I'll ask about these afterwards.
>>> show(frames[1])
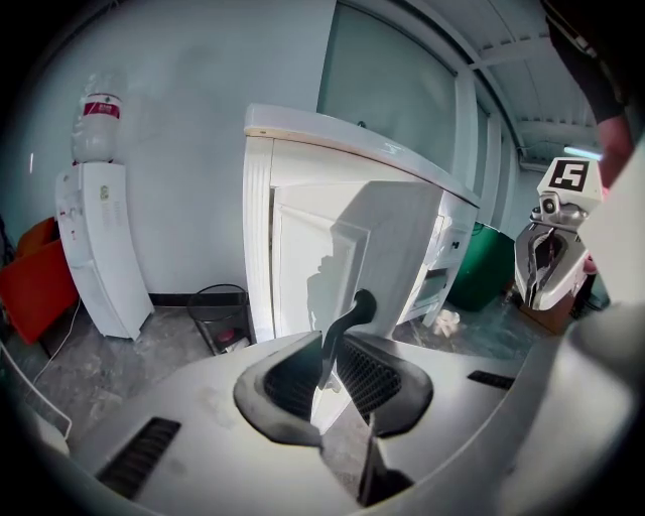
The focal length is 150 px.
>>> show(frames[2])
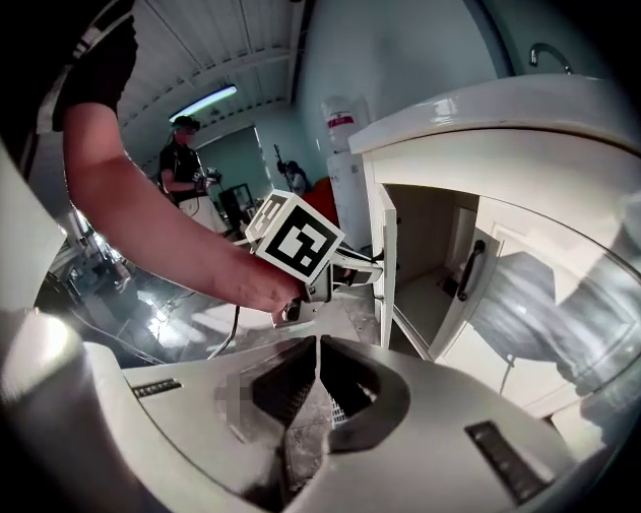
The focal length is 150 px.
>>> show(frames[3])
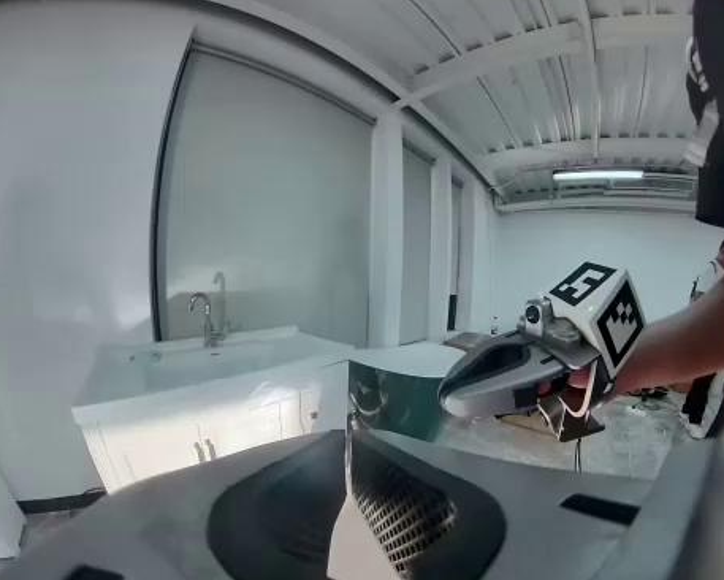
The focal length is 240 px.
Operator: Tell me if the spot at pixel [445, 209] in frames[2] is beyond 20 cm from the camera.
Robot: yes
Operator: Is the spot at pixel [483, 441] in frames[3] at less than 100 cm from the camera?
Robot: no
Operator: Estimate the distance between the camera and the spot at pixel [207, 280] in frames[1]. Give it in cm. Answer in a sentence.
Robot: That's 70.3 cm.
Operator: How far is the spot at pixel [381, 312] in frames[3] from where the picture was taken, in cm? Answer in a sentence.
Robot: Its depth is about 194.2 cm.
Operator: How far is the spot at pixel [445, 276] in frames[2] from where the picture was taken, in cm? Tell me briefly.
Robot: Maybe 61.8 cm.
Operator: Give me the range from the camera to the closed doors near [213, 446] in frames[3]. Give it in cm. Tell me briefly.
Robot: Roughly 59.1 cm from the viewpoint.
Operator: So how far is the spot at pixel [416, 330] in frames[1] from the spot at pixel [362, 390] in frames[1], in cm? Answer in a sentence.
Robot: I'd say 91.1 cm.
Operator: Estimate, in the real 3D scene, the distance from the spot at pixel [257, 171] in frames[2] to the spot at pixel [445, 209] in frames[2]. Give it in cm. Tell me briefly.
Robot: Best guess: 398.7 cm.
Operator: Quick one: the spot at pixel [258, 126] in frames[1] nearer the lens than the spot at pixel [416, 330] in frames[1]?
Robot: yes
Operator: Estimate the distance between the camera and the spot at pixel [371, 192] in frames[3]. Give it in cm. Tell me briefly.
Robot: Roughly 197.8 cm.
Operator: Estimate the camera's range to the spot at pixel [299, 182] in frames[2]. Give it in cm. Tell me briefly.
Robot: About 263.3 cm from the camera.
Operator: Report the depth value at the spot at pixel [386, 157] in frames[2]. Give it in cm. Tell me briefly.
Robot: Estimated at 31.7 cm.
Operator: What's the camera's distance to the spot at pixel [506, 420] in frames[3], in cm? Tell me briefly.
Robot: About 165.6 cm.
